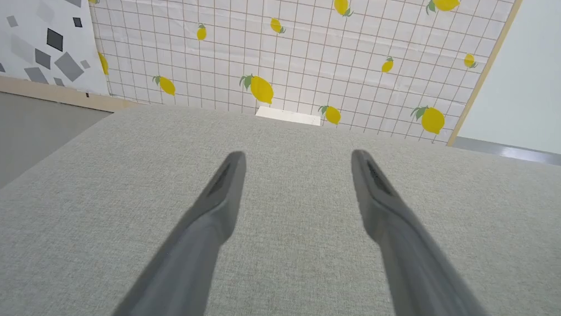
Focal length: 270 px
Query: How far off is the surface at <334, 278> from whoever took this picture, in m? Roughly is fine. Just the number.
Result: 0.21
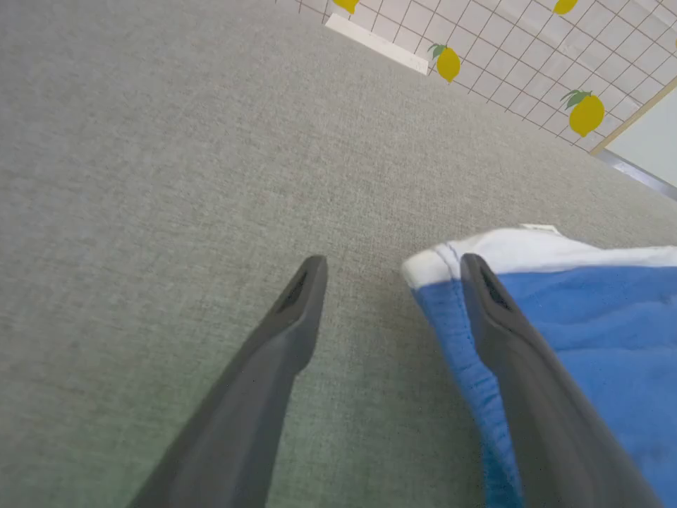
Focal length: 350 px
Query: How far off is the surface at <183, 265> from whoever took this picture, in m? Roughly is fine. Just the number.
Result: 0.13
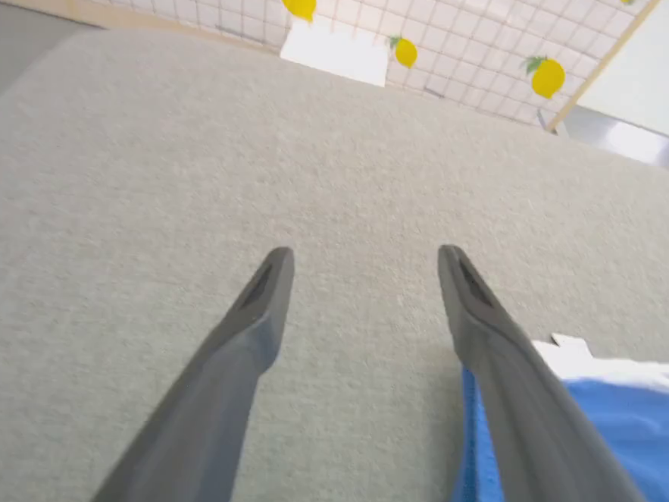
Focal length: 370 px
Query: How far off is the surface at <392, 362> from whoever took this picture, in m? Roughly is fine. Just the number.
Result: 0.22
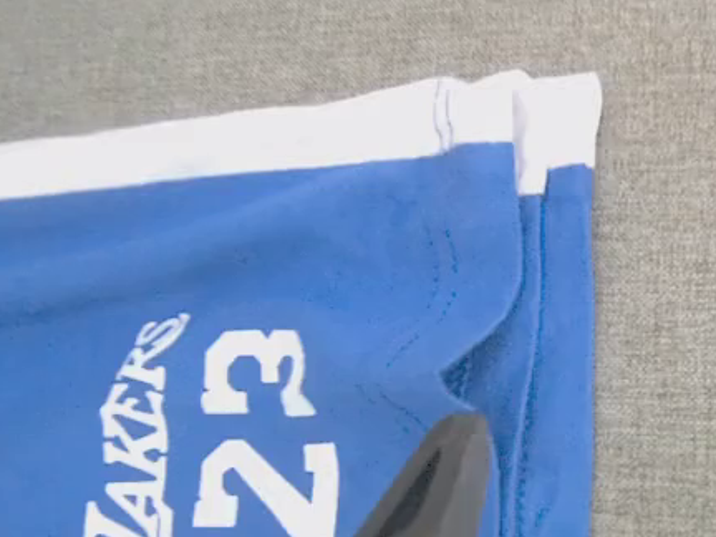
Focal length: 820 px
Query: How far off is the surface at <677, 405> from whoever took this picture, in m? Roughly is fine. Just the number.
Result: 0.14
